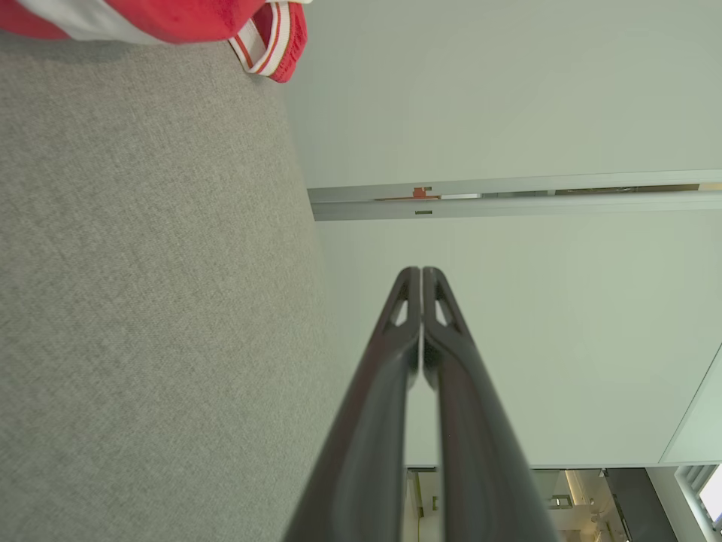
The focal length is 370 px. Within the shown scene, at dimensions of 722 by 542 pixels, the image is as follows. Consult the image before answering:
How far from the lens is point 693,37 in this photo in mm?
486

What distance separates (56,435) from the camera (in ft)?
0.502

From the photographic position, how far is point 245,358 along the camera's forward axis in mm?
277

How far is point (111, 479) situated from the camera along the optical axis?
0.175 m

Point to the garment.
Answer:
(153, 18)

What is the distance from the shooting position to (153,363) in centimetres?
19.8

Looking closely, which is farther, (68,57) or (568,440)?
(568,440)

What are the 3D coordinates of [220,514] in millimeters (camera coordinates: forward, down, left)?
(248, 156, 89)

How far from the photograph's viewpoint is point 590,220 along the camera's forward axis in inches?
27.12

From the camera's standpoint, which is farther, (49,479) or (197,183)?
(197,183)

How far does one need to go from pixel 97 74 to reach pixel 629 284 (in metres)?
0.937

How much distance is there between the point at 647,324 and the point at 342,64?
0.896 m

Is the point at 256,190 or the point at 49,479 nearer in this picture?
the point at 49,479

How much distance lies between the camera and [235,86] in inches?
10.73

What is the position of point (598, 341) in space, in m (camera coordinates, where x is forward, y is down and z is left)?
(0.858, 0.179, -0.599)

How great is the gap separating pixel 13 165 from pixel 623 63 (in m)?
0.738

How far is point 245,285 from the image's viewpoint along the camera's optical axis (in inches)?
10.97

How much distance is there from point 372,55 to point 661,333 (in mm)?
918
